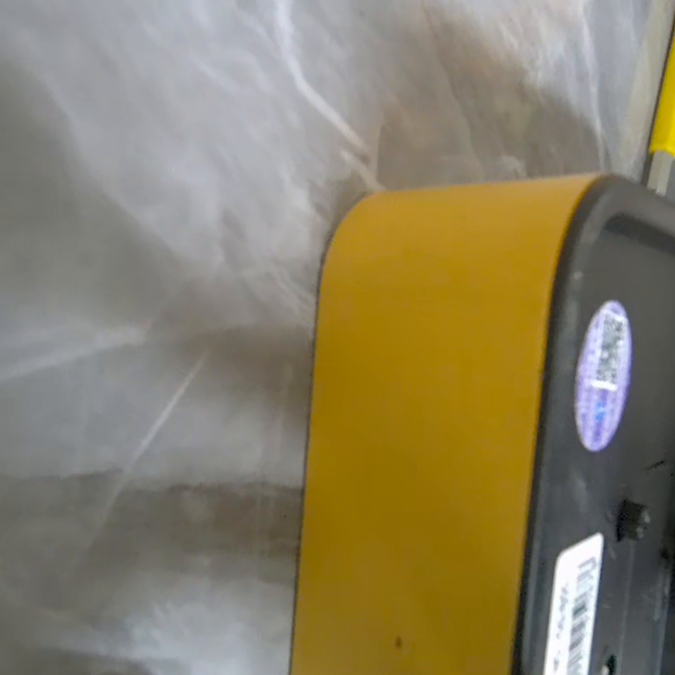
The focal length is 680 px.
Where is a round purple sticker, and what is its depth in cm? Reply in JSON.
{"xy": [605, 341], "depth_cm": 10.1}
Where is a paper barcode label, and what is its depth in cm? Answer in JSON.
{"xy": [578, 564], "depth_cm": 10.1}
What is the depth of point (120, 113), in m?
0.081
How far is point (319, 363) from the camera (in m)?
0.110
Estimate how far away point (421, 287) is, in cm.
9.6
